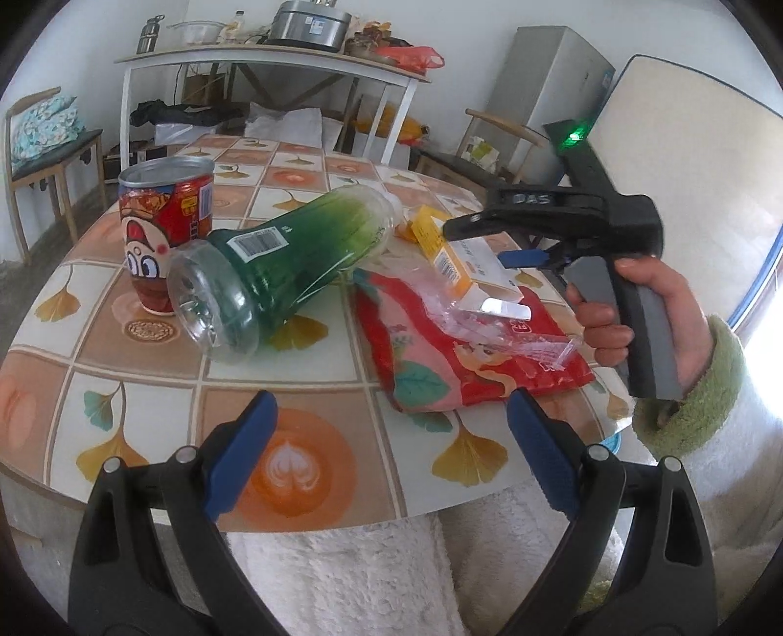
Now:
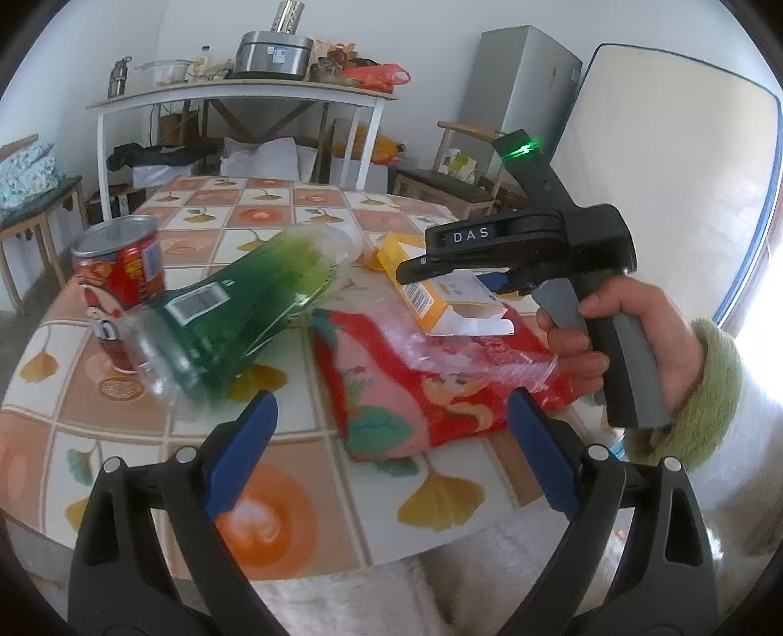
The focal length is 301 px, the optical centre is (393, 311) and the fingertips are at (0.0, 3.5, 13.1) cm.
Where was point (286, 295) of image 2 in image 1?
[338, 249]
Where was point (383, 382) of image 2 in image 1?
[422, 343]
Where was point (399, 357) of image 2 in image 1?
[435, 321]
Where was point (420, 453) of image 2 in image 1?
[453, 411]
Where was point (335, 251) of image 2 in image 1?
[383, 215]
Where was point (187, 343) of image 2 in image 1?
[248, 279]
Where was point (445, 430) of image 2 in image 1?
[475, 392]
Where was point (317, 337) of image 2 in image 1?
[359, 294]
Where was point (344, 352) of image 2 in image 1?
[386, 310]
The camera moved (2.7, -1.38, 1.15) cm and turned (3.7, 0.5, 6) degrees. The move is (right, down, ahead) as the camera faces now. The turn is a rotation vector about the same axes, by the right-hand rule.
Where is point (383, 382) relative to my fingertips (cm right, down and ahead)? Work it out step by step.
Same point in image 1: (422, 343)
Lens distortion: small
Without the rotation = (422, 343) rotated by (-3.7, -0.5, -6) degrees = (424, 360)
Parallax in x = 424 − 383 = 41 px
Pixels from centre = 424 − 393 = 31 px
Depth = (focal length × move right − pixels from centre × move ahead) ÷ parallax = (301 × 2.7 − 31 × 1.15) ÷ 41 = (812.7 − 35.65) ÷ 41 = 777.05 ÷ 41 = 19.0 cm
Right of the camera = (x − centre x) × depth ÷ focal length = (383 − 393) × 19.0 ÷ 301 = -0.6 cm
Down from the camera = (y − centre y) × depth ÷ focal length = (382 − 311) × 19.0 ÷ 301 = 4.5 cm
From the fingertips = (right, down, depth) − fingertips = (-0.6, 4.5, 19.0) − (0.0, 3.5, 13.1) = (-0.6, 1.0, 5.9) cm
Between the fingers? no
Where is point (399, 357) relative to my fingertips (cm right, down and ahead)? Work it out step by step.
Same point in image 1: (435, 321)
Lens distortion: small
Without the rotation = (435, 321) rotated by (-3.7, -0.5, -6) degrees = (434, 336)
Parallax in x = 434 − 399 = 35 px
Pixels from centre = 434 − 393 = 41 px
Depth = (focal length × move right − pixels from centre × move ahead) ÷ parallax = (301 × 2.7 − 41 × 1.15) ÷ 35 = (812.7 − 47.15) ÷ 35 = 765.55 ÷ 35 = 21.9 cm
Right of the camera = (x − centre x) × depth ÷ focal length = (399 − 393) × 21.9 ÷ 301 = 0.4 cm
Down from the camera = (y − centre y) × depth ÷ focal length = (357 − 311) × 21.9 ÷ 301 = 3.3 cm
From the fingertips = (right, down, depth) − fingertips = (0.4, 3.3, 21.9) − (0.0, 3.5, 13.1) = (0.4, -0.2, 8.8) cm
Between the fingers? no
